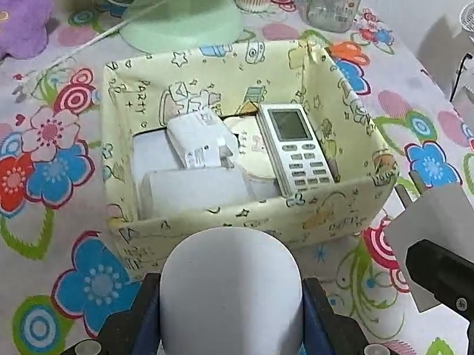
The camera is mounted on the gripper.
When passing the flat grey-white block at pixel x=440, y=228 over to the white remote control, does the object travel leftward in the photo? Yes.
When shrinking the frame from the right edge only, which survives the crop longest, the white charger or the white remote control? The white charger.
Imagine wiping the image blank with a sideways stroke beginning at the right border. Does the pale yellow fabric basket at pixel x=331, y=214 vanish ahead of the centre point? Yes.
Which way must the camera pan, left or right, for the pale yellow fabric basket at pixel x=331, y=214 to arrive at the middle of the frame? Right.
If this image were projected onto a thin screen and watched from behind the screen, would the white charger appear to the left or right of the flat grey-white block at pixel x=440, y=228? Right.
